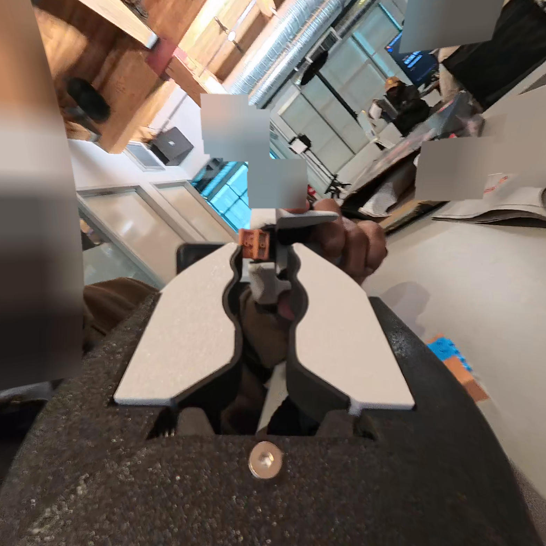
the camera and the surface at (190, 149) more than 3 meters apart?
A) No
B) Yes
B
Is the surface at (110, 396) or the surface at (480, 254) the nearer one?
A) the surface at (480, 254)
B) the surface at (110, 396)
B
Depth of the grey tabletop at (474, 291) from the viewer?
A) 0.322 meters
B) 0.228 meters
B
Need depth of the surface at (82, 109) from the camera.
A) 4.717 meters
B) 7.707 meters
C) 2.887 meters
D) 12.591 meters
C
